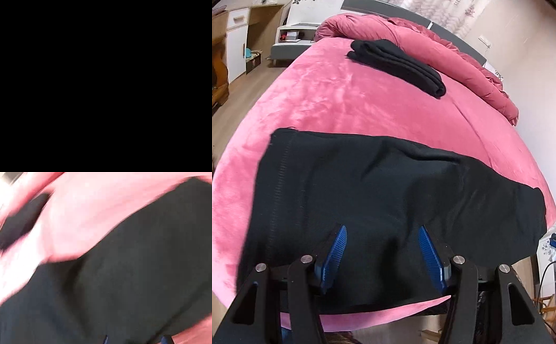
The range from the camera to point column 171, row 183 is 241 millimetres.
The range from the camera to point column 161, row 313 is 135 millimetres.
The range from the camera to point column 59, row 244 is 300 millimetres.
